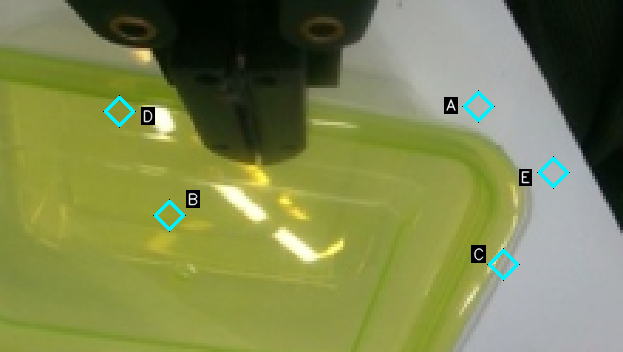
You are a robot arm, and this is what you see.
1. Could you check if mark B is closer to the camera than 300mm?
Yes
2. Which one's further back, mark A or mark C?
Mark C
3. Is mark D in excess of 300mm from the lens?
No
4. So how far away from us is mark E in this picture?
Approximately 182mm
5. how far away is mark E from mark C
Approximately 37mm
